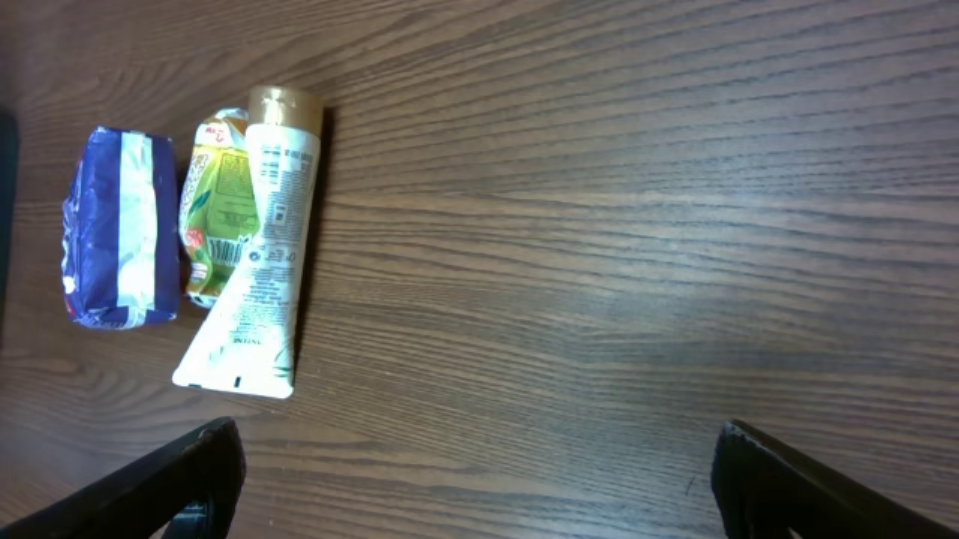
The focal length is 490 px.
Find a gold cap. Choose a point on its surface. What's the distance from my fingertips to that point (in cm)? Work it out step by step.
Where the fingertips would meet: pixel (473, 445), depth ≈ 9.5 cm
Gold cap: pixel (288, 107), depth ≈ 31.0 cm
Forward = object depth - fingertip depth = 31.0 - 9.5 = 21.5 cm
Right of the fingertips ≈ -11.9 cm
Down from the fingertips ≈ -13.7 cm
Straight-line distance = √(forward² + right² + down²) = √(21.5² + (-11.9)² + (-13.7)²) = 28.1 cm
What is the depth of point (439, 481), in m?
0.30
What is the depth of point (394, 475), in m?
0.32
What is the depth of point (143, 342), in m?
0.43
